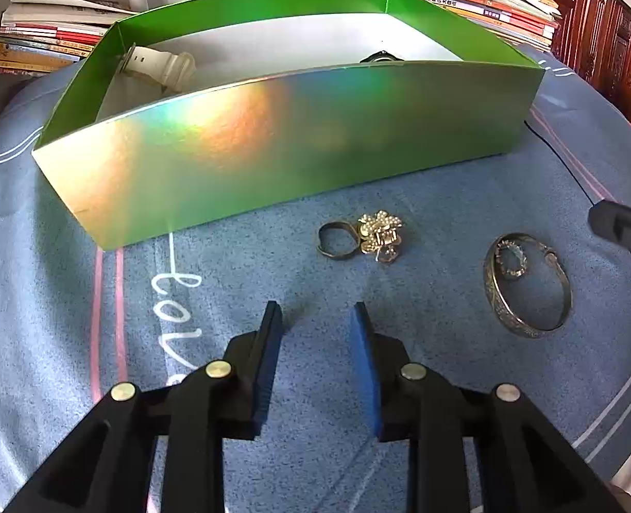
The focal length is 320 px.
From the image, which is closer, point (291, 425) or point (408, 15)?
point (291, 425)

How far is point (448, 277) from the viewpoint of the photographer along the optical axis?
0.143m

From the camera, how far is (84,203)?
4.36 inches

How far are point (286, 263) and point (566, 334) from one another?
0.151 m

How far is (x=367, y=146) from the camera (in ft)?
0.475

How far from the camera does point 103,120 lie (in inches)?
3.43

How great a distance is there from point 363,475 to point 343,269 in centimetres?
9.0

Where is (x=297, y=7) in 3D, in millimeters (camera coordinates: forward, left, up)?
(228, 17, 230)

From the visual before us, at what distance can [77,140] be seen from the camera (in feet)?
0.284

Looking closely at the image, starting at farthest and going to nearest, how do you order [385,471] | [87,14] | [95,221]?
[87,14]
[95,221]
[385,471]

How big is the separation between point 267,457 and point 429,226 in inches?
5.23

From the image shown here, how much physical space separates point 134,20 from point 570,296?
0.380m

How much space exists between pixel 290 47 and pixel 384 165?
18.9 cm

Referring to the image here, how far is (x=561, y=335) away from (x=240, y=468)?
16.1 centimetres

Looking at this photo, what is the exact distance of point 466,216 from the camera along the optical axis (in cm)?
16.3

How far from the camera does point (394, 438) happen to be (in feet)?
0.220

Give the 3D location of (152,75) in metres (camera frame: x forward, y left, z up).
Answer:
(0.171, 0.113, 0.122)

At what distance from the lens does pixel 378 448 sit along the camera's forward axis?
0.104 m

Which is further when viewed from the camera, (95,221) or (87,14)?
(87,14)

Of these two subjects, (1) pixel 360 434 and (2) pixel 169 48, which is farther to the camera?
(2) pixel 169 48

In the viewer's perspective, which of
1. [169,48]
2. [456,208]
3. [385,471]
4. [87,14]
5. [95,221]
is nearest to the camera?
[385,471]

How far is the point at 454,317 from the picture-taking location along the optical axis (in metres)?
0.133

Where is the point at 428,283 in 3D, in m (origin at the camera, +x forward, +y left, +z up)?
(0.142, -0.053, -0.013)
